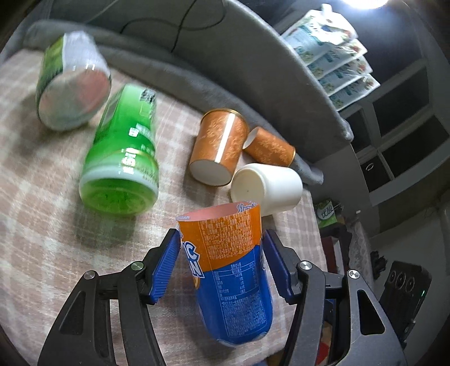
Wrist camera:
> If my eyes are on the green bottle @ 121,172 and I'm where the camera is, should I glance left or right to spot the white cup @ 274,187?
right
> A mislabeled point sits on the white cup @ 274,187 although it was supposed to mark the green bottle @ 121,172. Is the mistake an offset to the left or right?
right
